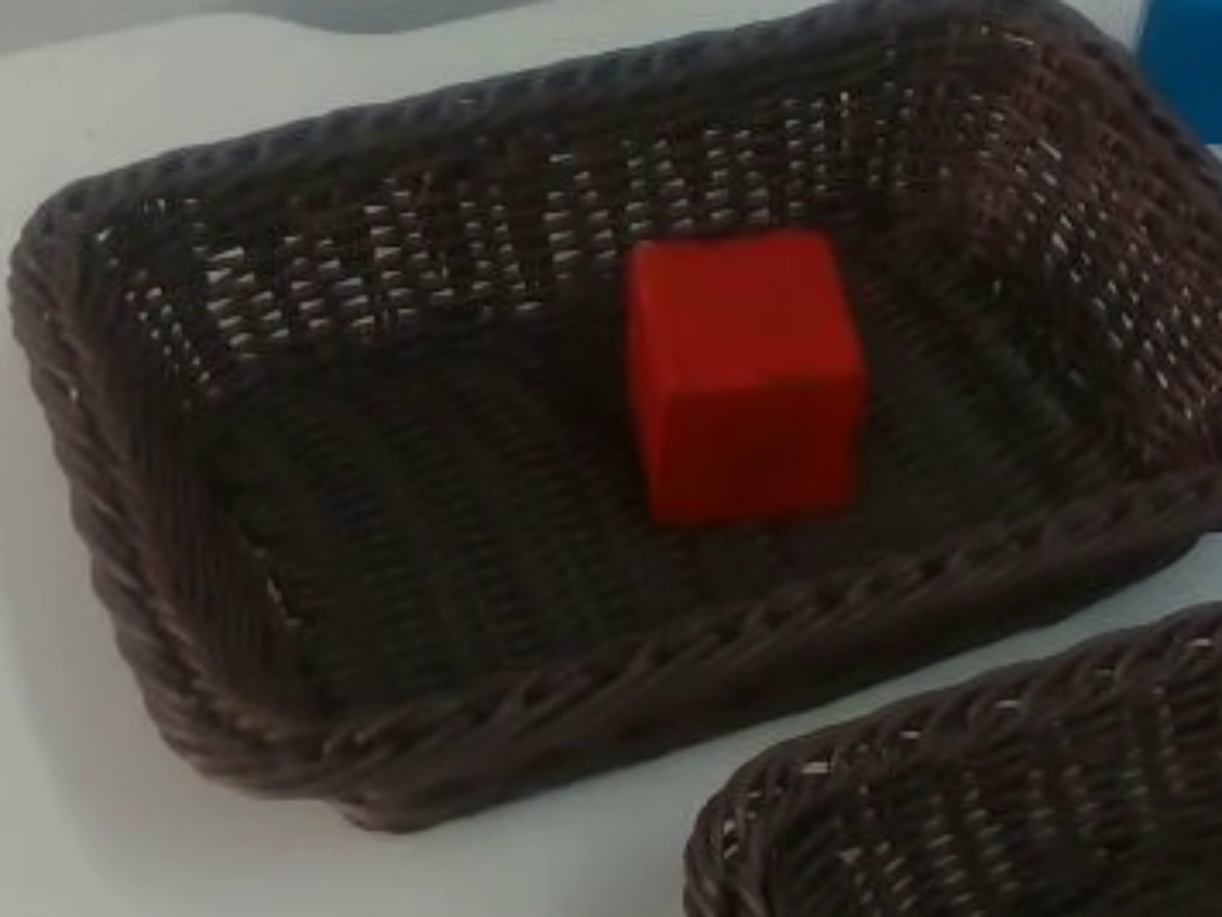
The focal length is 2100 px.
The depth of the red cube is 484 mm.
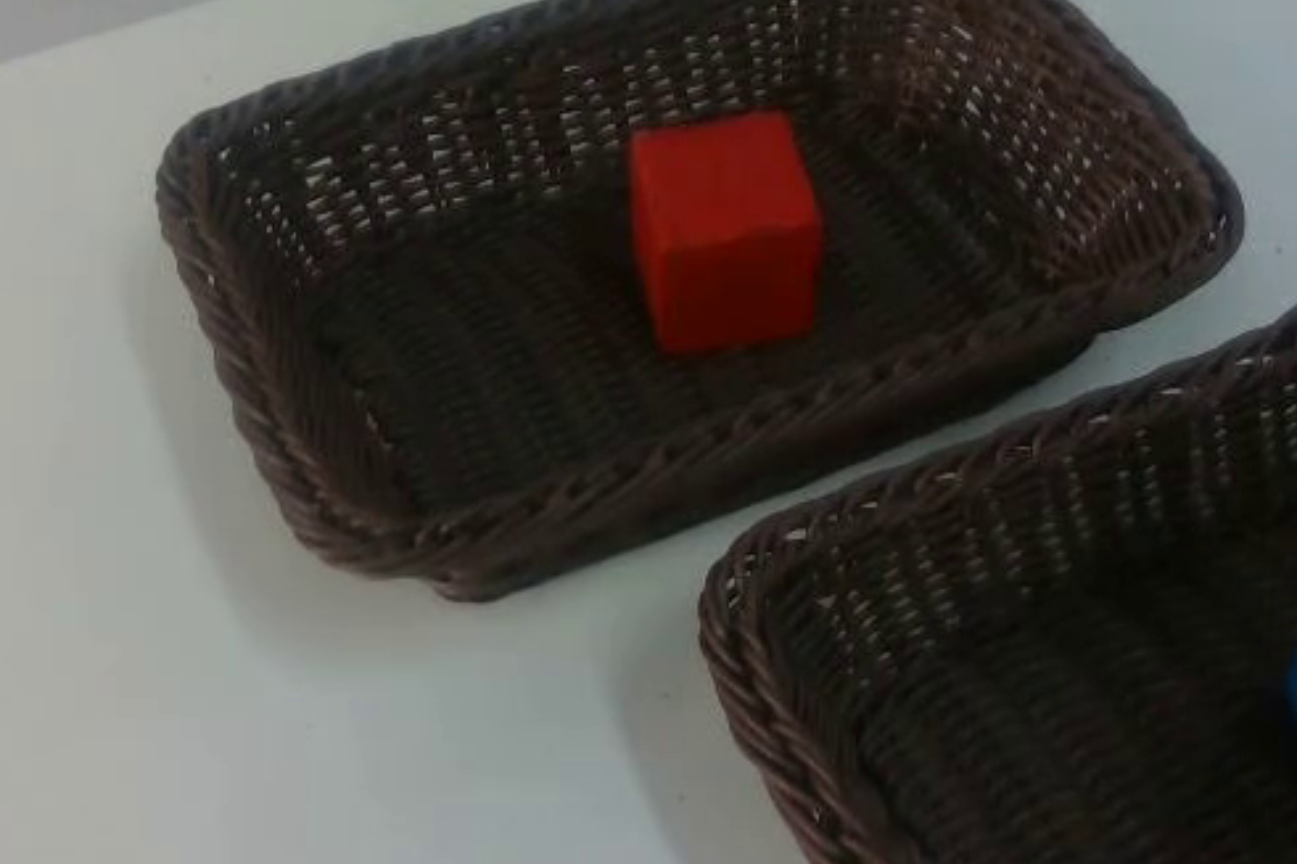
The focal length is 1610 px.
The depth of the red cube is 474 mm.
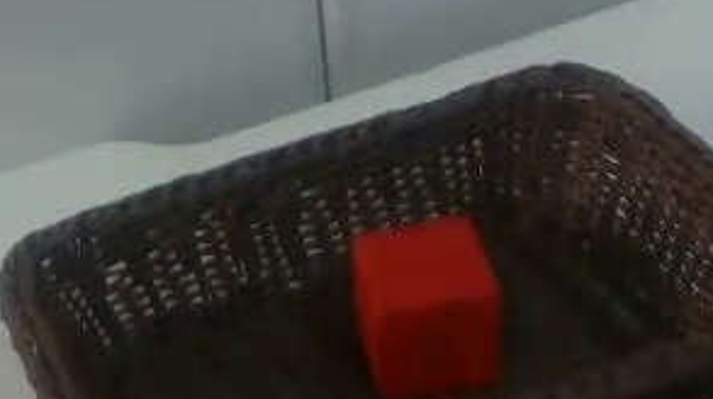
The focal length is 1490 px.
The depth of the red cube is 566 mm.
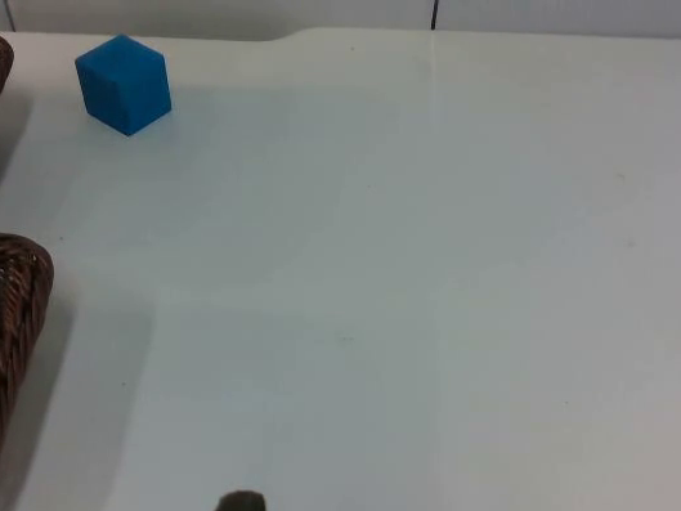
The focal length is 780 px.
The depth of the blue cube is 594 mm.
